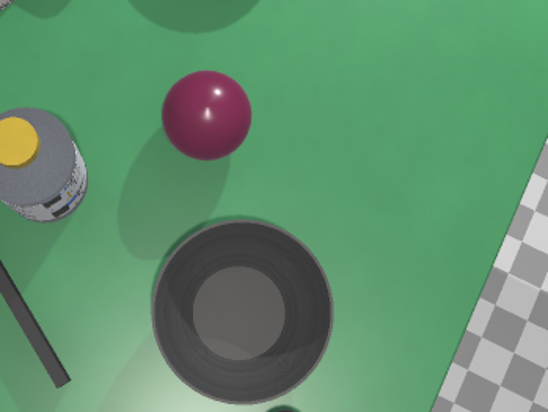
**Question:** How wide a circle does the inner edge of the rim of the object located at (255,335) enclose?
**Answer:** 122 mm.

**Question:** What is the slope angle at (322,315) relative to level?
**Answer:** 70°.

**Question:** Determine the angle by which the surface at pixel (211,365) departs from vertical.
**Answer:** 34°.

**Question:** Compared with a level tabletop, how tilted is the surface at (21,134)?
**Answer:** 0°.

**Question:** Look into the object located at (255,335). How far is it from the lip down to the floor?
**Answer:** 51 mm.

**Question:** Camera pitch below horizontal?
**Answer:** 81°.

